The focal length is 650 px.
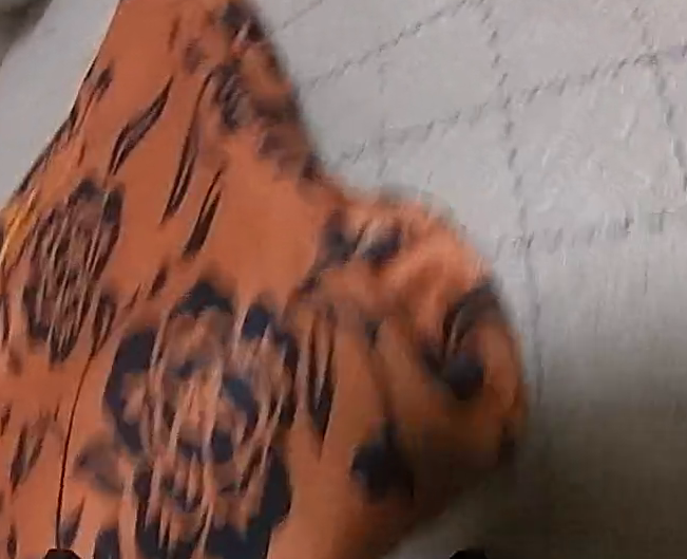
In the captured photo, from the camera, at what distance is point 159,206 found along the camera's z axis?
0.188m

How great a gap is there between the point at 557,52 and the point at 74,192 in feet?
0.602

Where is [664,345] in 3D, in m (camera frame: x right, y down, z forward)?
(0.058, 0.010, 0.108)

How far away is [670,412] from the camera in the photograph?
0.103 metres

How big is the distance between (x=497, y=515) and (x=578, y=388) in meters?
0.029

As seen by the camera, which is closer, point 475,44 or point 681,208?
point 681,208

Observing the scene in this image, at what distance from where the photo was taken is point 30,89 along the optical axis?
1.389 ft

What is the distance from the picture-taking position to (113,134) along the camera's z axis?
22.6 cm

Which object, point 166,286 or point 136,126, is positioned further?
point 136,126

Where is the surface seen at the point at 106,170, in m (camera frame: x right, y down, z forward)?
(-0.084, -0.041, 0.223)

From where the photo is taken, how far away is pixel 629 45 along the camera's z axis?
0.129 meters

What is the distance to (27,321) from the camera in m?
0.238

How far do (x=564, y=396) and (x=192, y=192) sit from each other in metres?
0.111

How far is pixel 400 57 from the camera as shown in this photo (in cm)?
17.5

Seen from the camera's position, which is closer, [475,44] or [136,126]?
[475,44]

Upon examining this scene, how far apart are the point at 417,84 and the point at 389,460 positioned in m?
0.100

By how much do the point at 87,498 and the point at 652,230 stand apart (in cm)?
16.0

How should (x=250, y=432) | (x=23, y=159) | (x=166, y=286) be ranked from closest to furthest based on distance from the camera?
(x=250, y=432) → (x=166, y=286) → (x=23, y=159)

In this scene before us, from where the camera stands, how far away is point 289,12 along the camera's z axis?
0.219 m

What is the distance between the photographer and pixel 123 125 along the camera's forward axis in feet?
0.728

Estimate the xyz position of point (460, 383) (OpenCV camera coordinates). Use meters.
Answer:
(0.021, 0.018, 0.115)

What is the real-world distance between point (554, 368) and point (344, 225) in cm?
5.2

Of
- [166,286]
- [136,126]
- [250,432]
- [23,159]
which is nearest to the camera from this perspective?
[250,432]
